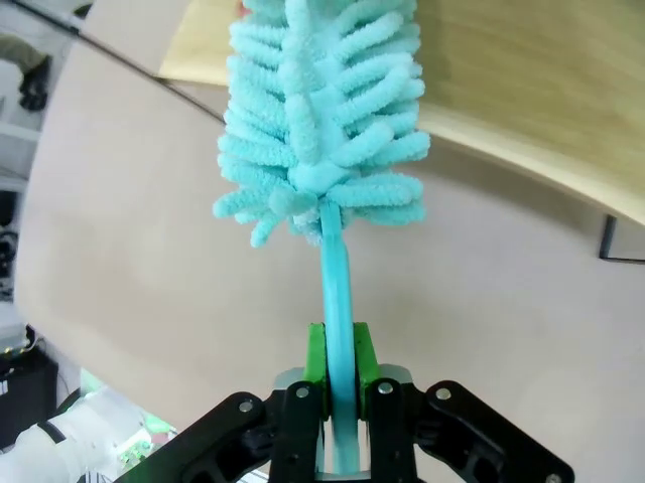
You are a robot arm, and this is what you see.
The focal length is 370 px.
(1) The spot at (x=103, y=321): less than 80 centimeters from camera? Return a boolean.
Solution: True
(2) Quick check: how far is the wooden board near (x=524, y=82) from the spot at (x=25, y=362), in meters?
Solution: Roughly 2.235 meters.
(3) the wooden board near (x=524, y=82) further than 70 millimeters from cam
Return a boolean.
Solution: True
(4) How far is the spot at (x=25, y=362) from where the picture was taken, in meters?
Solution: I'd say 1.413 meters.
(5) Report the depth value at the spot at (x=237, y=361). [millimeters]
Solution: Somewhere near 382 millimeters.
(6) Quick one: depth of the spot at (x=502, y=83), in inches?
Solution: Looks like 6.6 inches.
